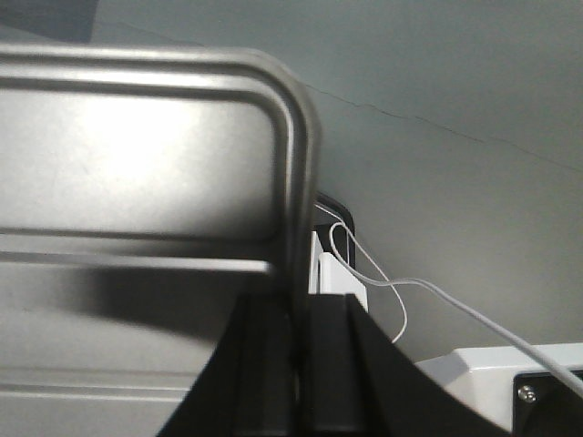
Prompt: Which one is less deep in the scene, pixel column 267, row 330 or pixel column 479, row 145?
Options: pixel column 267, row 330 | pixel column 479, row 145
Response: pixel column 267, row 330

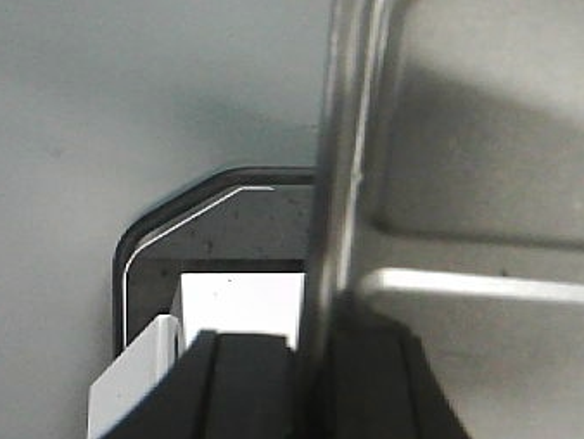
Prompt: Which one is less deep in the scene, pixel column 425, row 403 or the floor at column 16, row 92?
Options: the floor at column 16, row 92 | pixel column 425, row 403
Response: pixel column 425, row 403

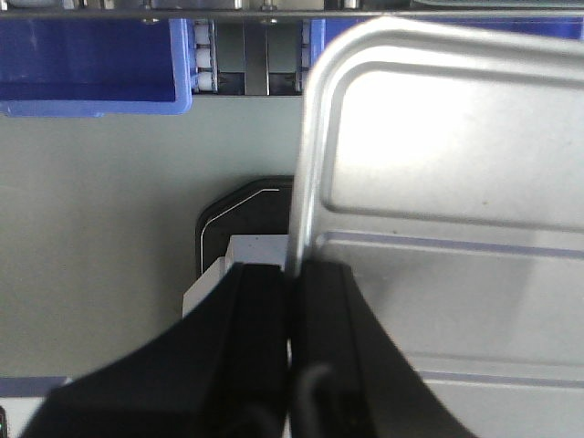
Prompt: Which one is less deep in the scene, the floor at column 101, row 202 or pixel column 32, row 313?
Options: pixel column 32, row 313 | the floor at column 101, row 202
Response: the floor at column 101, row 202

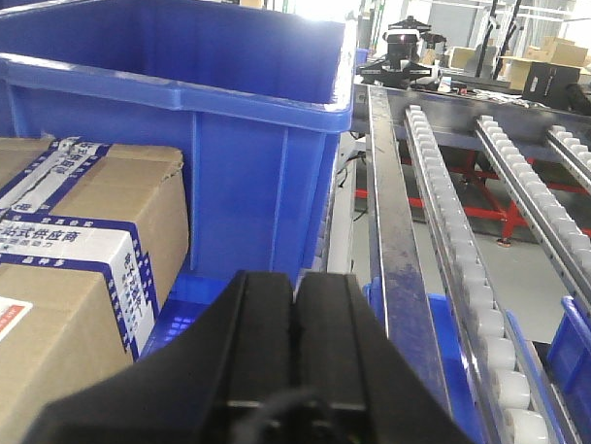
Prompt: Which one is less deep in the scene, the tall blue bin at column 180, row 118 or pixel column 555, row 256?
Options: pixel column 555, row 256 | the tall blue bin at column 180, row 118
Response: the tall blue bin at column 180, row 118

